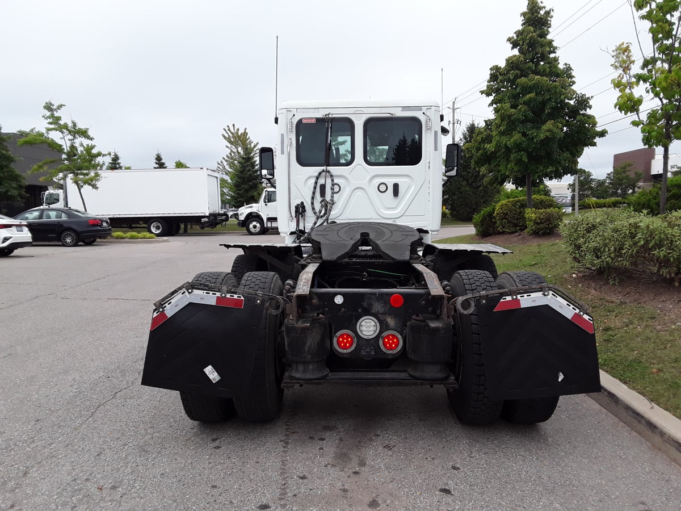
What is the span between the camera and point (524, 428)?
350cm

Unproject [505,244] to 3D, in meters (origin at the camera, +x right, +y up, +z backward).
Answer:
(4.35, 0.28, -13.01)

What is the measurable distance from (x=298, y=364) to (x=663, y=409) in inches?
104

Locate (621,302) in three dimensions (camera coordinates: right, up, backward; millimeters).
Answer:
(3284, -548, -5785)

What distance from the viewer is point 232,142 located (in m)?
55.3

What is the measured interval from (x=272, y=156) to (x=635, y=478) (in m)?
4.45

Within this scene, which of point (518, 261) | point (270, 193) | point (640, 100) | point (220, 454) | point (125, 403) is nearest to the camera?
point (220, 454)

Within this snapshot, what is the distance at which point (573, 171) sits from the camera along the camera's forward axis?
1661 centimetres

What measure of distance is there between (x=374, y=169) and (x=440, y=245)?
1.45 meters

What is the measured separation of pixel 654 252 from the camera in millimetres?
5461

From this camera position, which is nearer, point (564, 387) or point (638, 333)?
point (564, 387)

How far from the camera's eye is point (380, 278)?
414cm

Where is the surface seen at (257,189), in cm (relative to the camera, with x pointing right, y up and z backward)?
(-785, 623, -4700)

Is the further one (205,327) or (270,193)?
(270,193)

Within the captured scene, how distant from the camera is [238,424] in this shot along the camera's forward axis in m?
3.60

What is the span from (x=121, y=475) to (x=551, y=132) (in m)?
15.3

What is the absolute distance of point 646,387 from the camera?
392 cm

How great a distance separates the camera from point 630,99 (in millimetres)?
8289

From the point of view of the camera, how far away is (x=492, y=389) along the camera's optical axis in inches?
118

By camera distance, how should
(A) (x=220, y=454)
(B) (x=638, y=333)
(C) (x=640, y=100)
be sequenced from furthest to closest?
(C) (x=640, y=100) → (B) (x=638, y=333) → (A) (x=220, y=454)

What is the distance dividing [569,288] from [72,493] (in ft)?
20.2

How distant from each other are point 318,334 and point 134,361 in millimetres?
2938

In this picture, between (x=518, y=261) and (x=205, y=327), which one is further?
(x=518, y=261)
